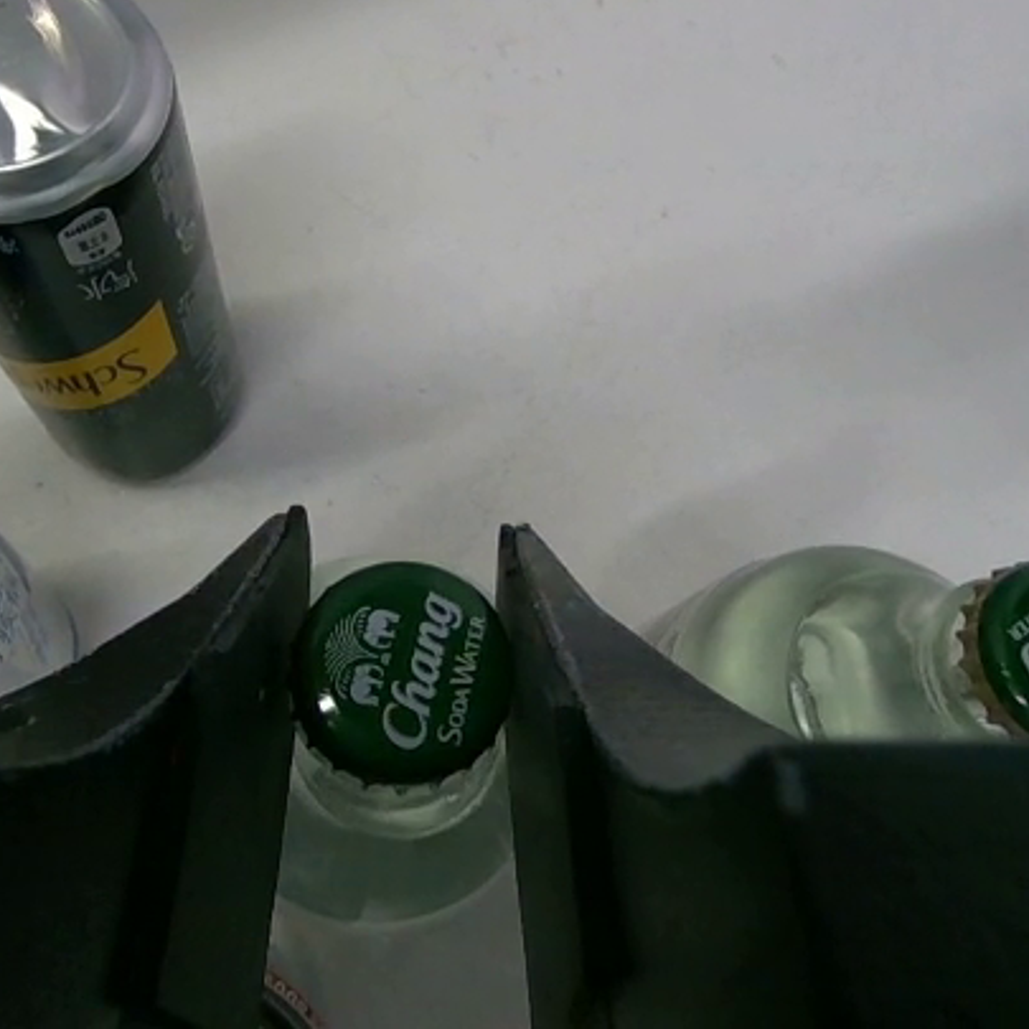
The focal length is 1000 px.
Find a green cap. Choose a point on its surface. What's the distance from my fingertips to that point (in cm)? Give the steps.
Where the fingertips would meet: at (406, 544), depth ≈ 14.9 cm
Green cap: at (402, 661), depth ≈ 11.9 cm
Ahead = object depth - fingertip depth = 11.9 - 14.9 = -3.0 cm
Right of the fingertips ≈ 0.1 cm
Down from the fingertips ≈ 1.1 cm
Straight-line distance = √(ahead² + right² + down²) = √((-3.0)² + 0.1² + 1.1²) = 3.2 cm
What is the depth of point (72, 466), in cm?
29.0
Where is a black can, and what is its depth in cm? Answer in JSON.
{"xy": [11, 120], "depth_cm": 16.3}
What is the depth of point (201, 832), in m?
0.086
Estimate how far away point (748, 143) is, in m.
0.379
